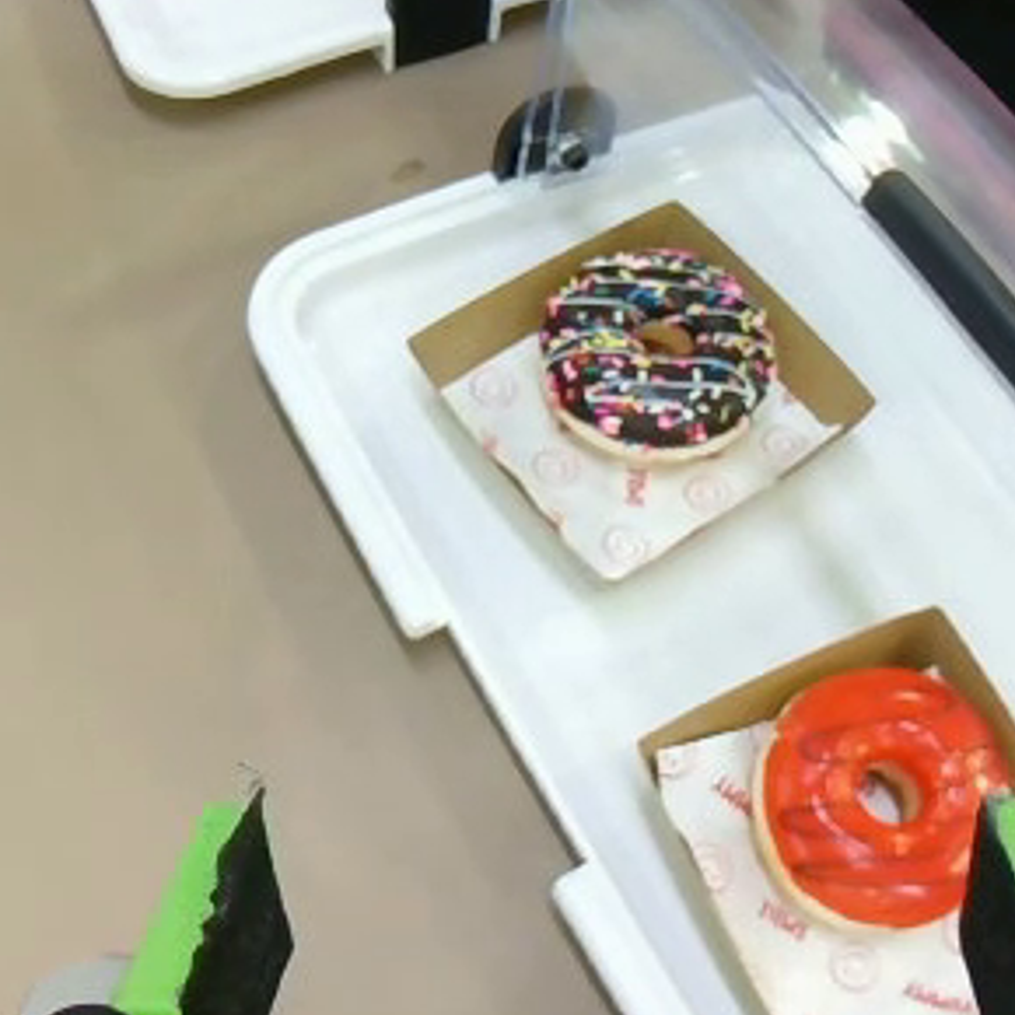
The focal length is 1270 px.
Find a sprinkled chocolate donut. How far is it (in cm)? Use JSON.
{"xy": [652, 337], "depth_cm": 49.5}
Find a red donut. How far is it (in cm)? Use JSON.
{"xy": [880, 729], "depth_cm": 42.0}
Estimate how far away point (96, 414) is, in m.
0.492
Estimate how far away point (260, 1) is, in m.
0.618
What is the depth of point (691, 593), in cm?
48.1
